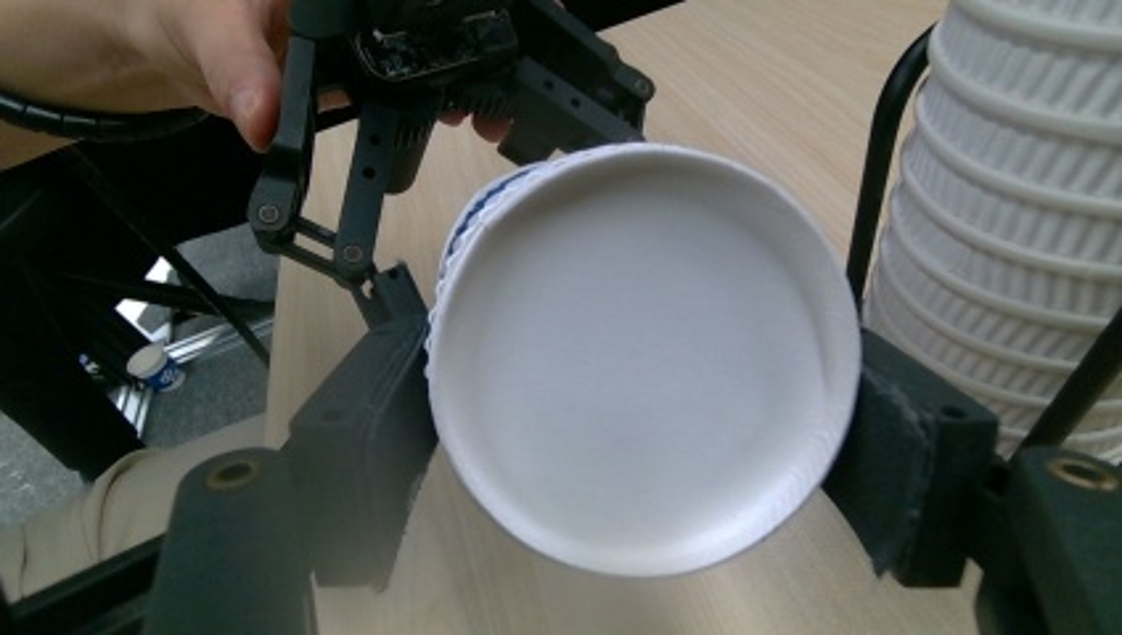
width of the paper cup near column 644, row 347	58 millimeters.
